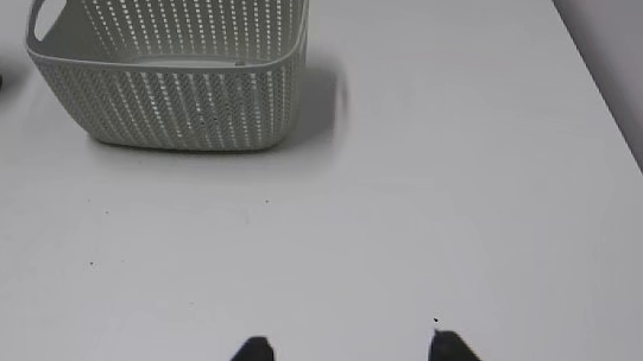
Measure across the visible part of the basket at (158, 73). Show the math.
Real size ≈ 18.8 cm
Edge pixels: (42, 73), (302, 73)
Apparent size = 302 − 42 = 260 px
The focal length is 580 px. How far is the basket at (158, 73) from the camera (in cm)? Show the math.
Depth = focal length × real size ÷ apparent size = 580 × 18.8 ÷ 260 = 41.9 cm
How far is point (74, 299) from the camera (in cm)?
39.7
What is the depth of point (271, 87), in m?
0.429
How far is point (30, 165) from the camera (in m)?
0.476
